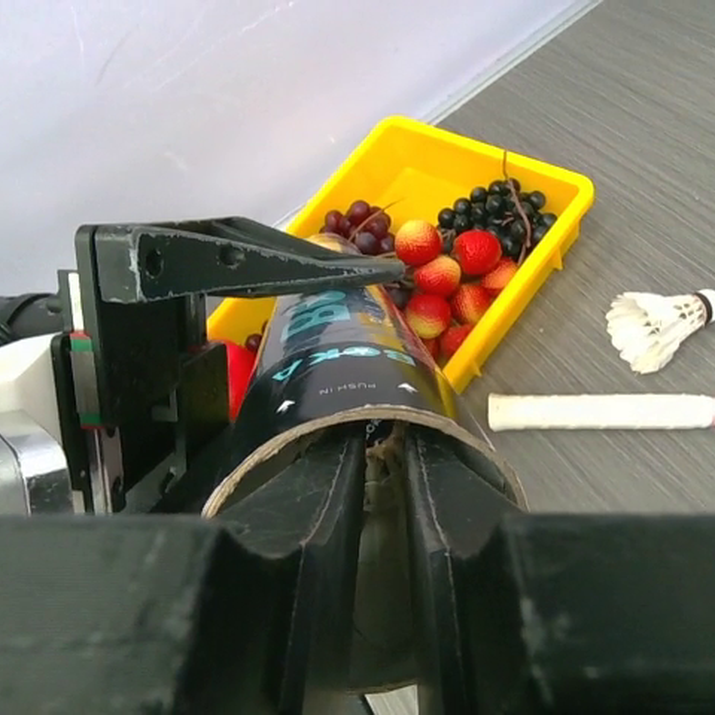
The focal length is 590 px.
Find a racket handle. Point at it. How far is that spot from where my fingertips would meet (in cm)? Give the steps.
Where the fingertips would meet: at (381, 427), depth ~ 14.9 cm
Racket handle: at (511, 410), depth ~ 46.2 cm
Ahead = object depth - fingertip depth = 46.2 - 14.9 = 31.3 cm
Right of the fingertips ~ 9.7 cm
Down from the fingertips ~ 2.4 cm
Distance = sqrt(ahead**2 + right**2 + down**2) = sqrt(31.3**2 + 9.7**2 + 2.4**2) = 32.9 cm
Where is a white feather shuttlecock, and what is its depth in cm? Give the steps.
Pixel: (650, 323)
Edges: (665, 297), (667, 362)
Size in pixels = sqrt((667 - 665)**2 + (362 - 297)**2) = 65 px
Actual size ~ 5.0 cm
Distance from the camera = focal length * actual size / size in pixels = 590 * 5.0 / 65 = 45.4 cm
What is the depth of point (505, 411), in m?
0.462
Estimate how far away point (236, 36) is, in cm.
56.7
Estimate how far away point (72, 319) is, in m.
0.172
